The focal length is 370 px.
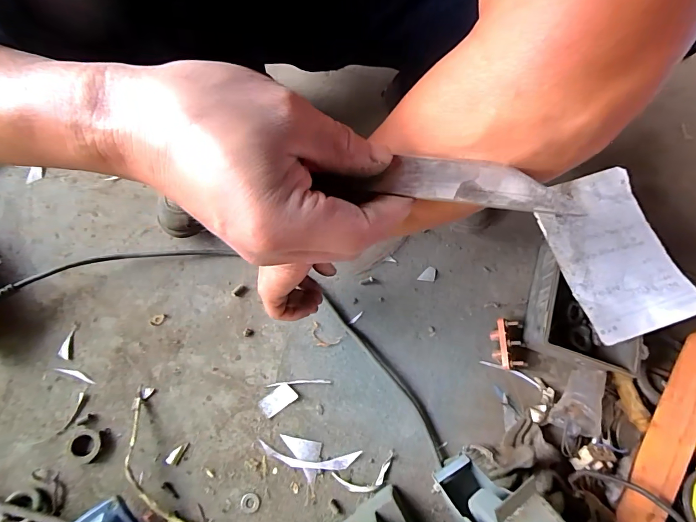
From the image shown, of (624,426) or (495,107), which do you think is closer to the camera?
(495,107)

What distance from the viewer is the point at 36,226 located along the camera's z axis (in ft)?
1.732

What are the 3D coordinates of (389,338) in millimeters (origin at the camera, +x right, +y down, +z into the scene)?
(57, 105, 507)

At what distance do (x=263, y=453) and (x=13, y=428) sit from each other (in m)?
0.308

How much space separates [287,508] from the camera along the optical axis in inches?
17.34

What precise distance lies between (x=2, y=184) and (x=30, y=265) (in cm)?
13.7

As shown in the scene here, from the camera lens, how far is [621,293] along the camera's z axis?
0.460 meters

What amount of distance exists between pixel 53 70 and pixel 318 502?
0.473m

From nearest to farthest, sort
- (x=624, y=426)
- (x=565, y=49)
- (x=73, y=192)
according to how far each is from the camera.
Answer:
(x=565, y=49) < (x=624, y=426) < (x=73, y=192)

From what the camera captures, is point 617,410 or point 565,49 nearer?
point 565,49

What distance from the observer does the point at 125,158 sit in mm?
162

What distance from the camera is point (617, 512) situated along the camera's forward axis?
1.440 feet

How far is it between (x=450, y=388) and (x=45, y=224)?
0.604 metres

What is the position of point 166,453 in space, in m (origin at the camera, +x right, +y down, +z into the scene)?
(-0.218, 0.232, 0.451)

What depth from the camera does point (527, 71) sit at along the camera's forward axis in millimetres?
152

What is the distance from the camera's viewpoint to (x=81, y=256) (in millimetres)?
512

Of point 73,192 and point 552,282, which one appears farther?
point 73,192

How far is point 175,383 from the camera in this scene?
1.562 feet

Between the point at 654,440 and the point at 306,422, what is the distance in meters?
0.410

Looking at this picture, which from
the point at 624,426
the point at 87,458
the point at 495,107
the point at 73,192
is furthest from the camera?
the point at 73,192

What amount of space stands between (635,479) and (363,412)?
1.060 feet

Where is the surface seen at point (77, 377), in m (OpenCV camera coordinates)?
(-0.340, 0.146, 0.470)

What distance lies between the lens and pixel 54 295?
499 millimetres
